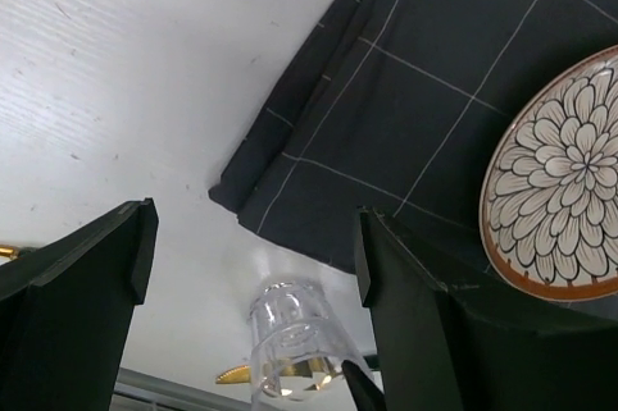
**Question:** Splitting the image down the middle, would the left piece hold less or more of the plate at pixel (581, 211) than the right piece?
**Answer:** less

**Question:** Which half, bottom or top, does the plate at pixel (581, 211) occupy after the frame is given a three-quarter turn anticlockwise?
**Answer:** bottom

